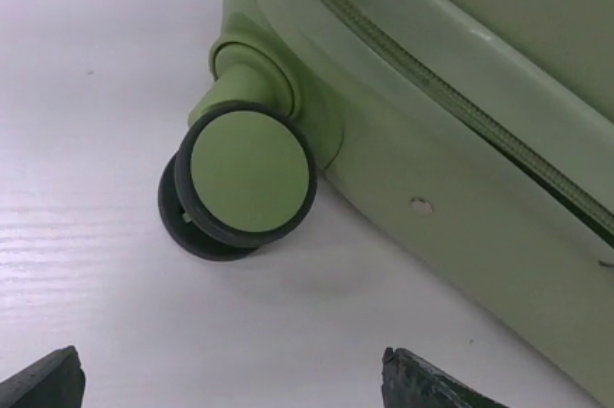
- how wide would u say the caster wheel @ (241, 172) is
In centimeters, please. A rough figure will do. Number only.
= 5
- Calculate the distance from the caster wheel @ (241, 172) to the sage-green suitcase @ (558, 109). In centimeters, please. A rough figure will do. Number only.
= 11
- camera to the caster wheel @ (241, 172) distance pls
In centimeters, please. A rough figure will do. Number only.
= 22
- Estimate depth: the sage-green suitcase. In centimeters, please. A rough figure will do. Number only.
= 15
